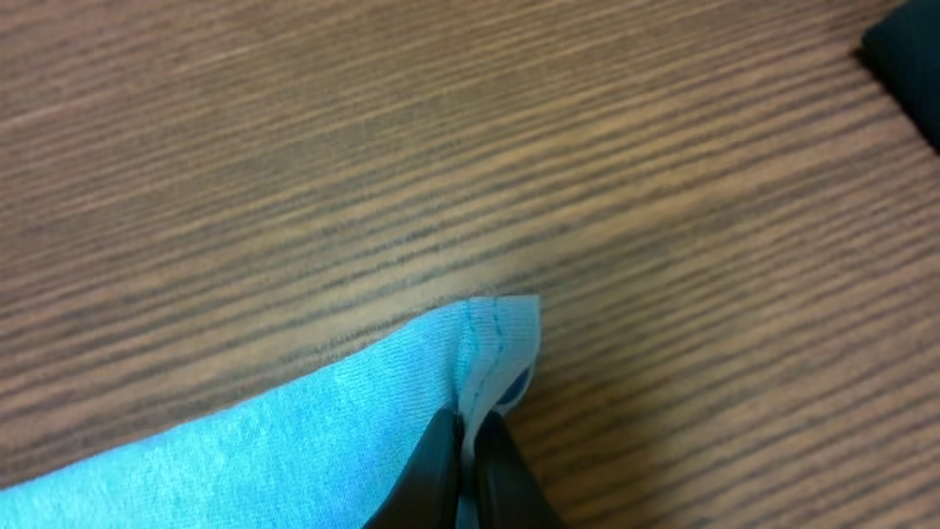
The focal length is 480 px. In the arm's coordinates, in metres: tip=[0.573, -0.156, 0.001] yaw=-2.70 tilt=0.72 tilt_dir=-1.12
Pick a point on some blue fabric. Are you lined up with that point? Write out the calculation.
Blue fabric: pixel (288, 462)
Spot straight below the gripper: (464, 436)
Error right in the picture: about -0.036 m
Error up in the picture: about -0.005 m
Picture right, in the arm's axes = (cos(yaw), sin(yaw)) = (cos(-2.70), sin(-2.70)) = (-0.904, -0.427)
Picture up, in the arm's axes = (-sin(yaw), cos(yaw)) = (0.427, -0.904)
Move = error right * picture right + error up * picture up = -0.036 * (-0.904, -0.427) + (-0.005) * (0.427, -0.904) = (0.030, 0.020) m
New position = tip + move = (0.573, -0.156) + (0.030, 0.020) = (0.603, -0.136) m
Distance to move = sqrt(0.030^2 + 0.020^2) = 0.036 m
Lined up (within 0.02 m)? 0.036 >= 0.02, so no
